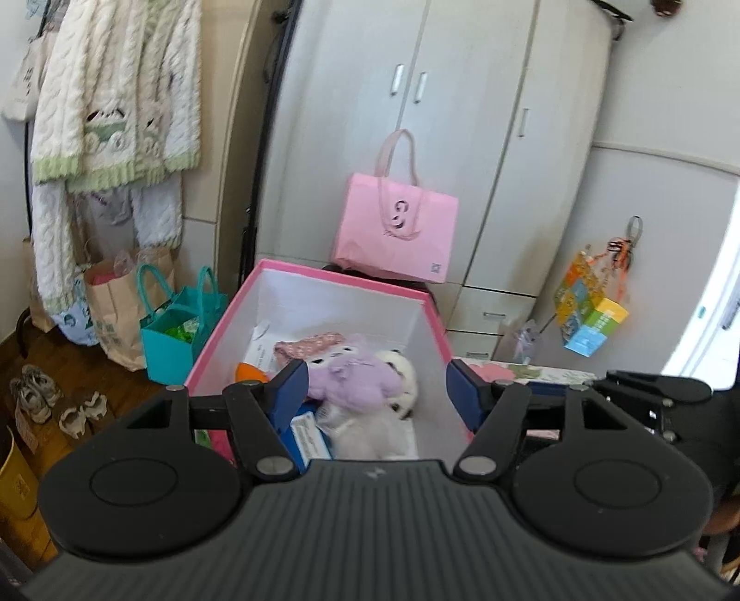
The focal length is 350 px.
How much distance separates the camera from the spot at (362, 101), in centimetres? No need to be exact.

88 cm

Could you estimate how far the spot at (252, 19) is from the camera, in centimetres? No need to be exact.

80 cm

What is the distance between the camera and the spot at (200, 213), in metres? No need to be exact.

1.07 m

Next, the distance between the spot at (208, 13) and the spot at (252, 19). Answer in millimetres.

161 mm

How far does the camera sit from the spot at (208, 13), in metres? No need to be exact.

0.75 m

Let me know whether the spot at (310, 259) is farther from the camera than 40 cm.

yes

